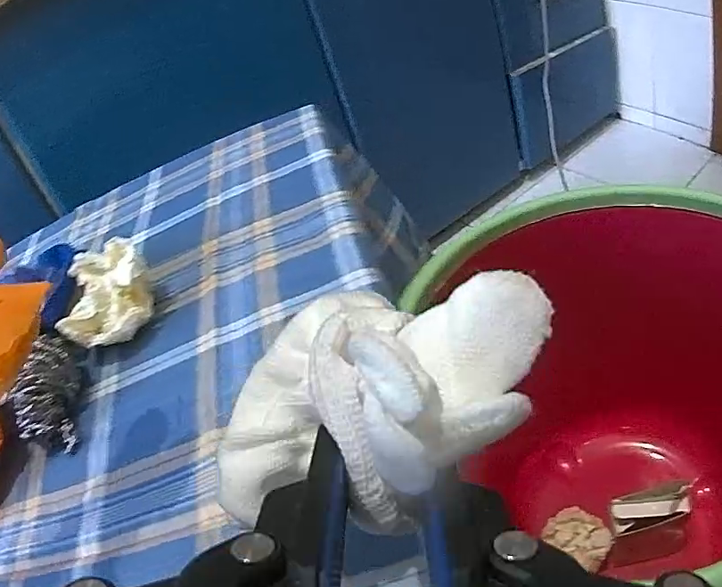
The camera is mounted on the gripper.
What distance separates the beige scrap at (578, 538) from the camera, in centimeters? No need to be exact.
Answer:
35cm
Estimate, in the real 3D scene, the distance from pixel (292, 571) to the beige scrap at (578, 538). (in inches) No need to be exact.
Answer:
14in
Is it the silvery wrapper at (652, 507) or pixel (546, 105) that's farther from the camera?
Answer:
pixel (546, 105)
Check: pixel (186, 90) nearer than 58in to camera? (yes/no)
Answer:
yes
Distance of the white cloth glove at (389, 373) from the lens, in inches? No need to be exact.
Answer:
4in
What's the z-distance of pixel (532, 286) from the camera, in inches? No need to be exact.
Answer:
4in
